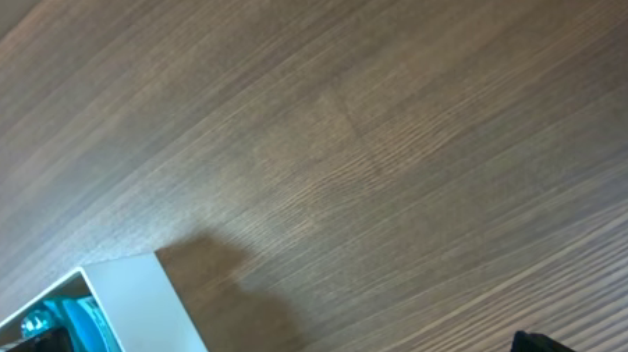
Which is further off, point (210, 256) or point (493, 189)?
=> Point (210, 256).
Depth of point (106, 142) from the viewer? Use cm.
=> About 47.2 cm.
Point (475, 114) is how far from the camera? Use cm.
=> About 38.1 cm.
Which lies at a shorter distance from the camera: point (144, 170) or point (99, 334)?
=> Point (99, 334).
